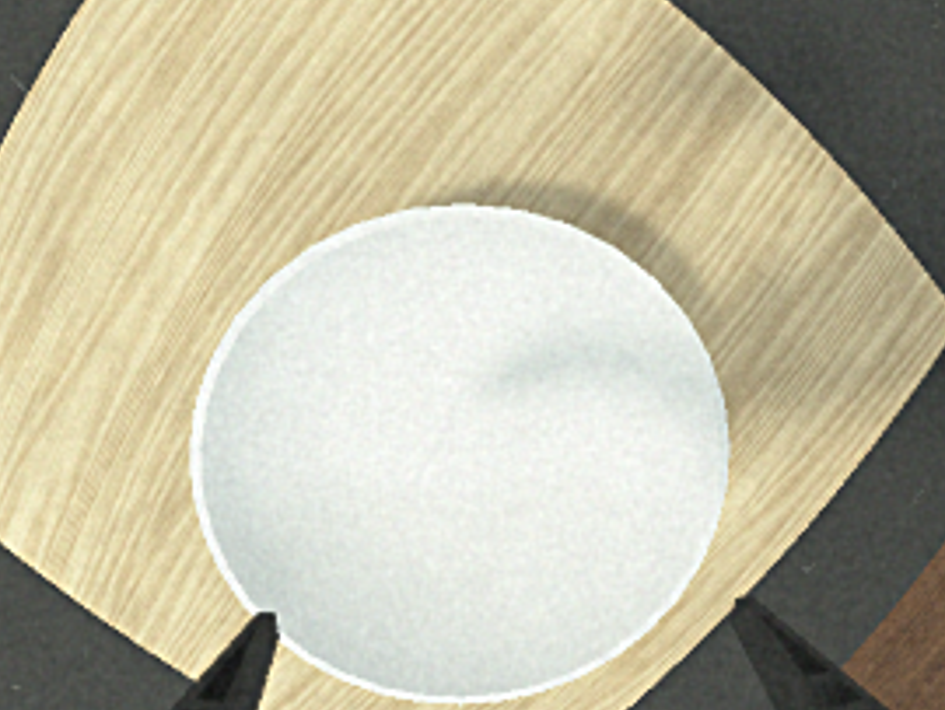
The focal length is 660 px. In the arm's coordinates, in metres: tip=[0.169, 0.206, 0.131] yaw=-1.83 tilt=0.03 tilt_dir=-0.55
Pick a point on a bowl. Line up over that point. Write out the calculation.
Bowl: at (460, 452)
Spot straight below the gripper: (480, 432)
Gap right in the image ≈ -0.006 m
Gap up in the image ≈ -0.008 m
Image right, in the arm's axes = (cos(yaw), sin(yaw)) = (cos(-1.83), sin(-1.83)) = (-0.256, -0.967)
Image up, in the arm's axes = (-sin(yaw), cos(yaw)) = (0.967, -0.256)
Move = gap right × image right + gap up × image up = -0.006 × (-0.256, -0.967) + (-0.008) × (0.967, -0.256) = (-0.006, 0.008) m
Goal = tip + move = (0.169, 0.206) + (-0.006, 0.008) = (0.163, 0.214) m
Length of the move = √((-0.006)² + 0.008²) = 0.010 m
Lined up already (within 0.02 m)? 0.010 < 0.02, so yes
